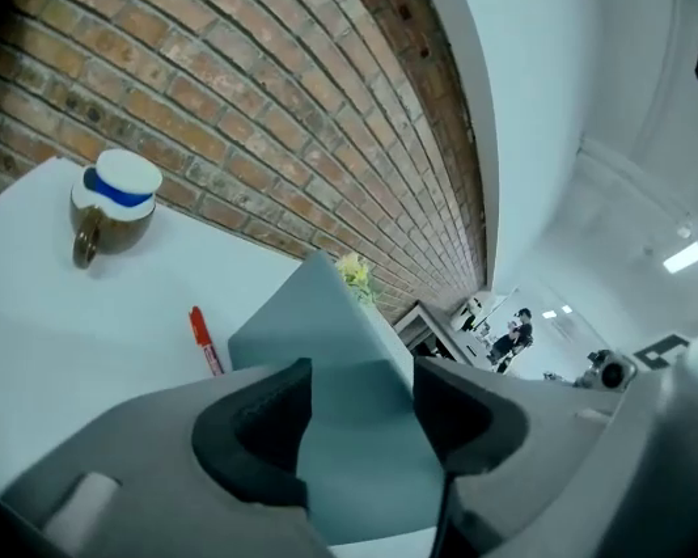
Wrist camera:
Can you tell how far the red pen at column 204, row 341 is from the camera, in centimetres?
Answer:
18.0
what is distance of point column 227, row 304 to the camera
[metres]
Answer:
0.243
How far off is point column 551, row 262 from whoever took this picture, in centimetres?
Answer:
206.3
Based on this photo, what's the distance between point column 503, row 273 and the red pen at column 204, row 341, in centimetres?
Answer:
286.2
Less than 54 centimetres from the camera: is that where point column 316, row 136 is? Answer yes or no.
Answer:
Yes.
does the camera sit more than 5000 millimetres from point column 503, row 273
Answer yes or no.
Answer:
No.
